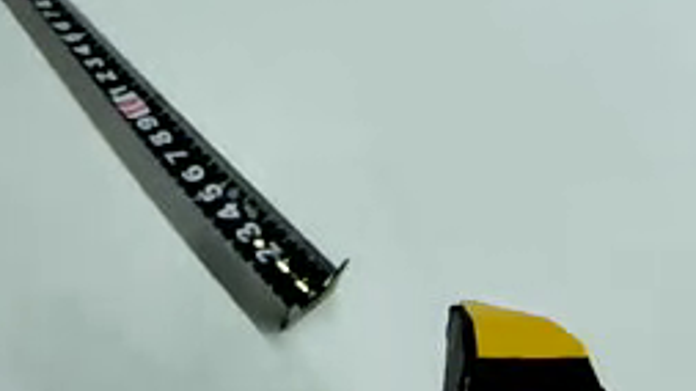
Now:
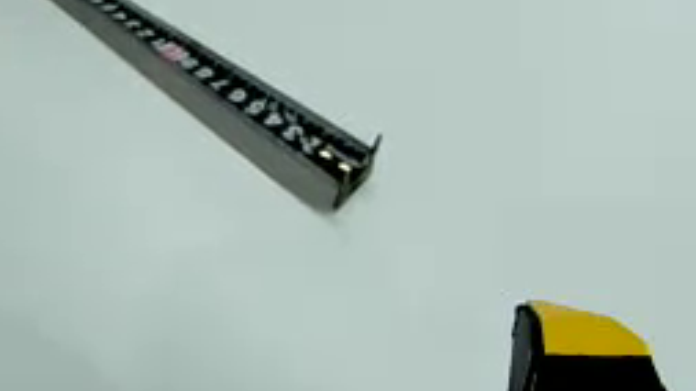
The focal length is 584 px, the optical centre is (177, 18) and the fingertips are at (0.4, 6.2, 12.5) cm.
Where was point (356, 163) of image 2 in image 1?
[315, 283]
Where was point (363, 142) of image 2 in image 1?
[329, 261]
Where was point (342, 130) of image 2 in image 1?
[307, 242]
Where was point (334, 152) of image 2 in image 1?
[292, 267]
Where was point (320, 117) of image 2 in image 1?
[284, 219]
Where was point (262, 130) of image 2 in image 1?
[212, 224]
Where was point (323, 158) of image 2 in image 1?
[278, 271]
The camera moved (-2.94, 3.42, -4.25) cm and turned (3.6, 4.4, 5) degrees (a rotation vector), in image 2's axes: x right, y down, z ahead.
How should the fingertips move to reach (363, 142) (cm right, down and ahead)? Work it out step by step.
Match in image 1: (329, 261)
Lens distortion: noticeable, but triangulation still works here
With the camera's turn undone = (329, 261) rotated by (-3.6, -4.4, -5) degrees = (308, 288)
Parallax in y = 288 - 142 = 146 px
Pixels from centre = 288 - 18 = 270 px
Depth = (focal length * move down - pixels from centre * move ahead) / parallax = (584 * 3.42 - 270 * (-4.25)) / 146 = (1997.28 - (-1147.5)) / 146 = 3144.78 / 146 = 21.5 cm
Right of the camera ≈ 7.3 cm
Down from the camera ≈ 4.9 cm
From the fingertips = (right, down, depth) - fingertips = (7.3, 4.9, 21.5) - (0.4, 6.2, 12.5) = (6.9, -1.3, 9.0) cm
Between the fingers? no
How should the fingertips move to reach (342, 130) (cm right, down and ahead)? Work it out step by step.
Match in image 1: (307, 242)
Lens distortion: noticeable, but triangulation still works here
With the camera's turn undone = (307, 242) rotated by (-3.6, -4.4, -5) degrees = (284, 271)
Parallax in y = 271 - 130 = 141 px
Pixels from centre = 271 - 18 = 253 px
Depth = (focal length * move down - pixels from centre * move ahead) / parallax = (584 * 3.42 - 253 * (-4.25)) / 141 = (1997.28 - (-1075.25)) / 141 = 3072.53 / 141 = 21.8 cm
Right of the camera ≈ 6.4 cm
Down from the camera ≈ 4.4 cm
From the fingertips = (right, down, depth) - fingertips = (6.4, 4.4, 21.8) - (0.4, 6.2, 12.5) = (6.0, -1.8, 9.3) cm
Between the fingers? no
